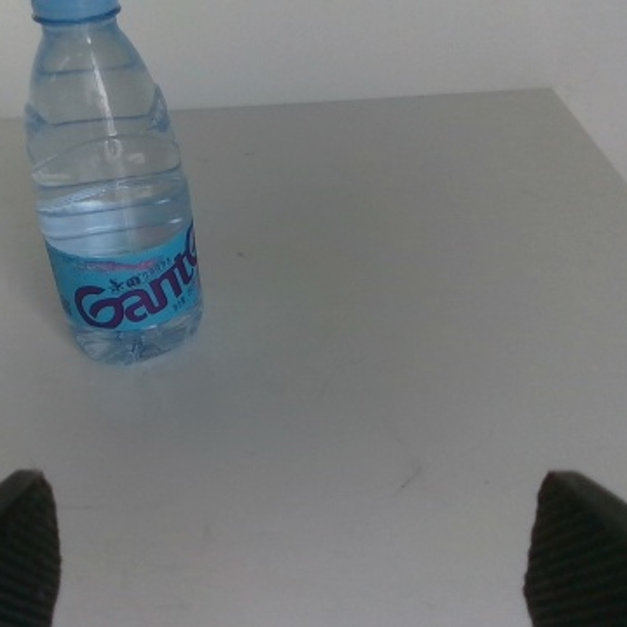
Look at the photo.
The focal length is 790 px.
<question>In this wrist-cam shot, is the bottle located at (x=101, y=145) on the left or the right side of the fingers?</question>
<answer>Left.</answer>
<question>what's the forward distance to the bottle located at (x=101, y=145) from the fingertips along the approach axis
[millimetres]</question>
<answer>216 millimetres.</answer>
